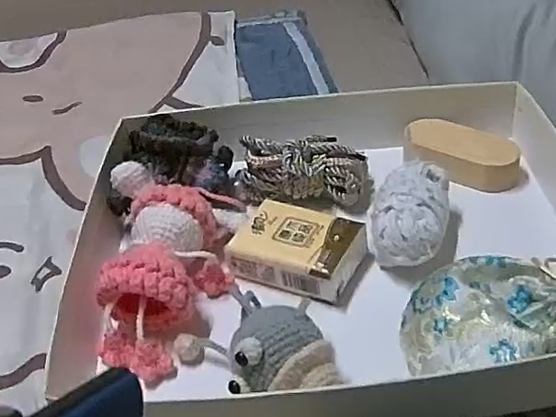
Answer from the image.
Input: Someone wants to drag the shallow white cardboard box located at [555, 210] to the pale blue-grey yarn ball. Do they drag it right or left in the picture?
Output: left
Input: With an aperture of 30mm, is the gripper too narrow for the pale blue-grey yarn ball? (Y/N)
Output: Y
